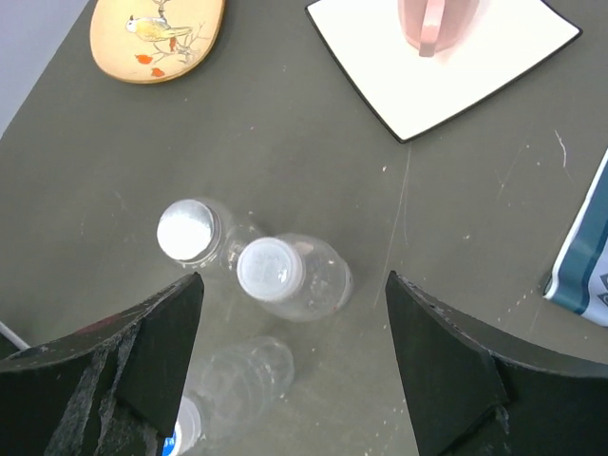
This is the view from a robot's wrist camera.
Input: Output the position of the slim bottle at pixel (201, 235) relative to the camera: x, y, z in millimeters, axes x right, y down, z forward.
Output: [-83, 3, 302]
